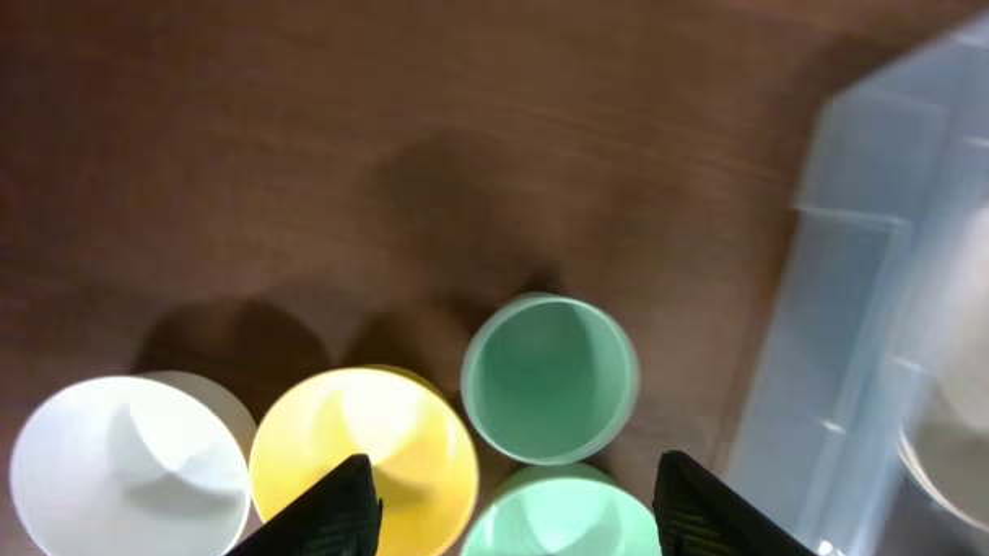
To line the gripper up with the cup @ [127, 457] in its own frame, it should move 9 inches to the left and 6 inches down.
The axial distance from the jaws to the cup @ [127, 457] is 7 inches.
